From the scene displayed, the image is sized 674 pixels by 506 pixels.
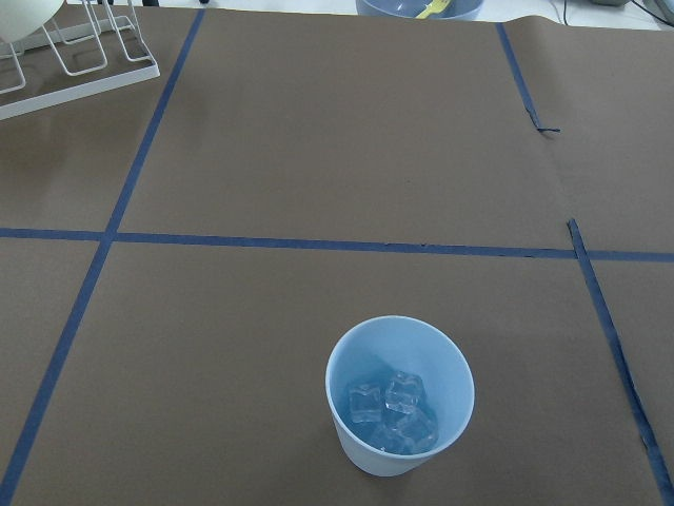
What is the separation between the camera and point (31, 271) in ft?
1.28

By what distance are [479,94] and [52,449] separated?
0.52m

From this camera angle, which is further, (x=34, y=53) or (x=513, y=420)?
(x=34, y=53)

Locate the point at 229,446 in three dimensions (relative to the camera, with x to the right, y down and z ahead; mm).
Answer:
(-69, 122, 313)

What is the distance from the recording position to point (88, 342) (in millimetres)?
354

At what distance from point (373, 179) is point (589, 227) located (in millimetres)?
199

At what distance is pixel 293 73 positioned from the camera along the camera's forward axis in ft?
1.87

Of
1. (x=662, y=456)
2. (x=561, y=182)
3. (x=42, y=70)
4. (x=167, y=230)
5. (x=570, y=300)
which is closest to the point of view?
(x=662, y=456)

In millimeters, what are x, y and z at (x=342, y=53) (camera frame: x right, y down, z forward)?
(6, -248, 600)

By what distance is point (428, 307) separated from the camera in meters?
0.38

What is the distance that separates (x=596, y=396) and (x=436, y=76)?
1.292 ft

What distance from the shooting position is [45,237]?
1.348ft

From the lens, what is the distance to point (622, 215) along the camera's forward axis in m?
0.45

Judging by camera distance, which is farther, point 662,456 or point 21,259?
point 21,259

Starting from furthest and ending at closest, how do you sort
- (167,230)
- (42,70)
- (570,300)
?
(42,70) > (167,230) > (570,300)

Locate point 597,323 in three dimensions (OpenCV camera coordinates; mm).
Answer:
(200, 52, 377)

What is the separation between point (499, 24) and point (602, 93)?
0.575 ft

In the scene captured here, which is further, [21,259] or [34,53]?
[34,53]

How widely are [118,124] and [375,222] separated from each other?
28.8 cm

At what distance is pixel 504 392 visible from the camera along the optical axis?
0.34 metres

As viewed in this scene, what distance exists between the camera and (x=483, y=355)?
357 millimetres

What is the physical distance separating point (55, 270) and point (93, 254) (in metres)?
0.03

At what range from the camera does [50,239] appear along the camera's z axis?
410 mm
